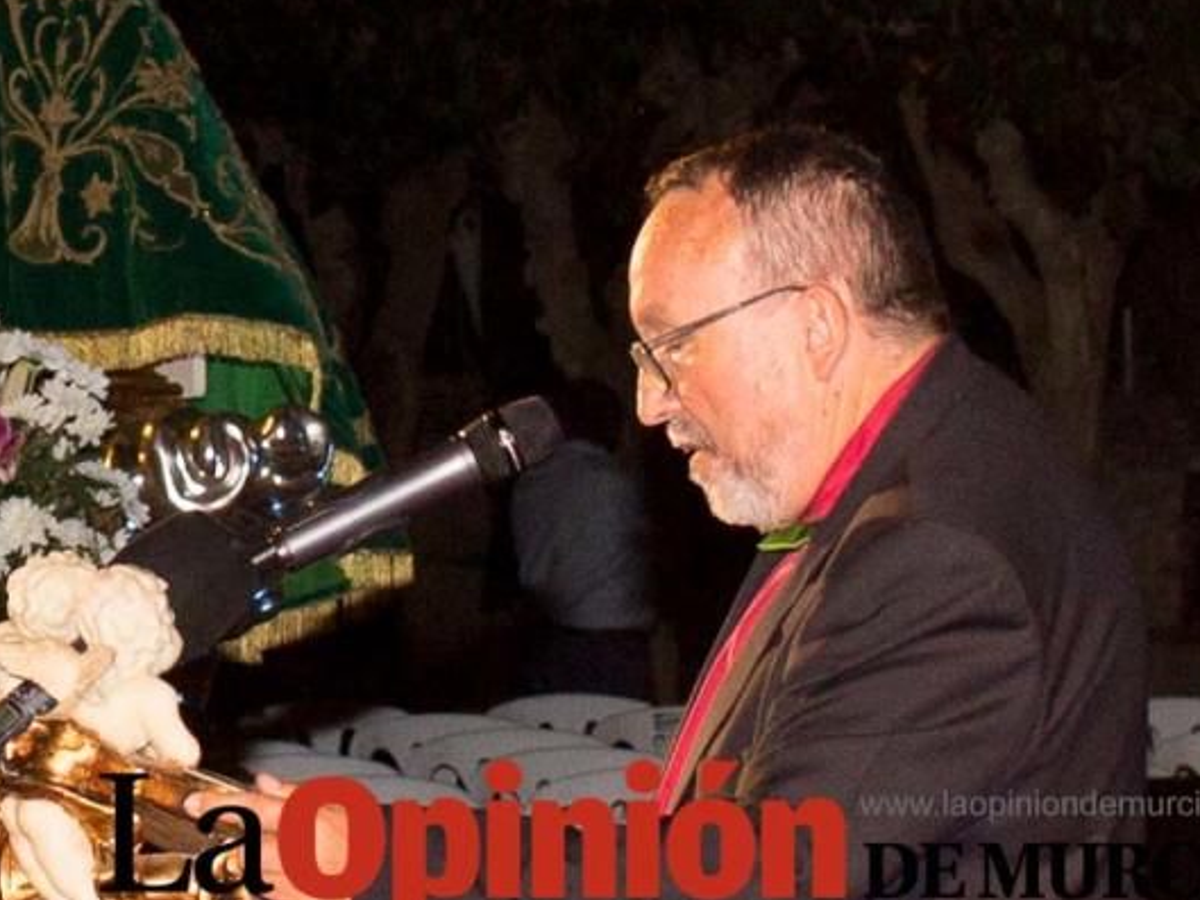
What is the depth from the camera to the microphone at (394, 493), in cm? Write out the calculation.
Opposite edges: (257, 567), (558, 416)
Physical size parallel to the image plane ≈ 33.5 cm
Apparent size = √((558 - 257)² + (567 - 416)²) = 337 px
Focal length ≈ 3610 px
Depth = focal length · physical size / apparent size = 3610 · 33.5 / 337 = 358.9 cm
